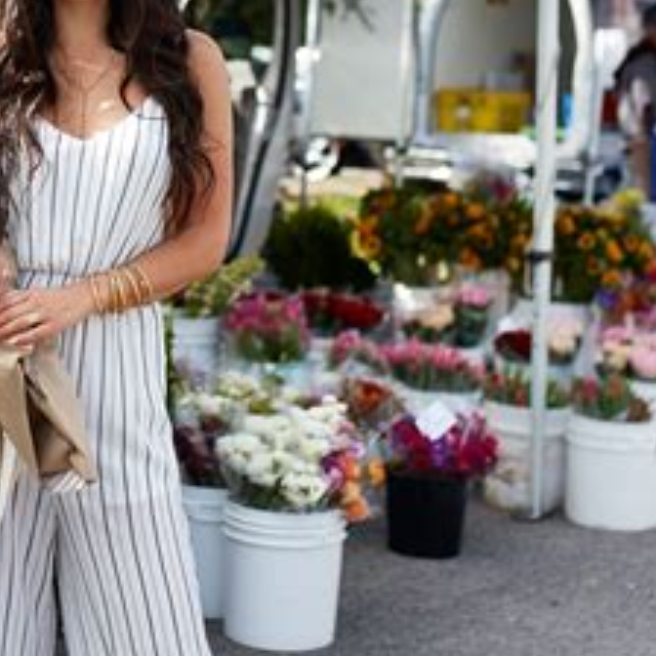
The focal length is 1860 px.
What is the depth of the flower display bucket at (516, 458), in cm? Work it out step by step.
Opposite edges: (523, 406), (523, 515)
Physical span ~ 36.6 cm
Apparent span = 515 - 406 = 109 px
Depth = focal length * physical span / apparent span = 1860 * 36.6 / 109 = 624.6 cm
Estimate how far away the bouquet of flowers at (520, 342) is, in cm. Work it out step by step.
Opposite edges: (492, 341), (579, 350)
Physical span ~ 30.9 cm
Apparent span = sqrt((579 - 492)**2 + (350 - 341)**2) = 87 px
Depth = focal length * physical span / apparent span = 1860 * 30.9 / 87 = 660.6 cm
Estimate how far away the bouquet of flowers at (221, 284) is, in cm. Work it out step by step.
Opposite edges: (173, 320), (257, 257)
Physical span ~ 38.2 cm
Apparent span = sqrt((257 - 173)**2 + (320 - 257)**2) = 105 px
Depth = focal length * physical span / apparent span = 1860 * 38.2 / 105 = 676.7 cm
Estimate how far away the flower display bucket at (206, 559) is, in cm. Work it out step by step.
Opposite edges: (207, 487), (207, 621)
Physical span ~ 35.5 cm
Apparent span = 621 - 487 = 134 px
Depth = focal length * physical span / apparent span = 1860 * 35.5 / 134 = 492.8 cm
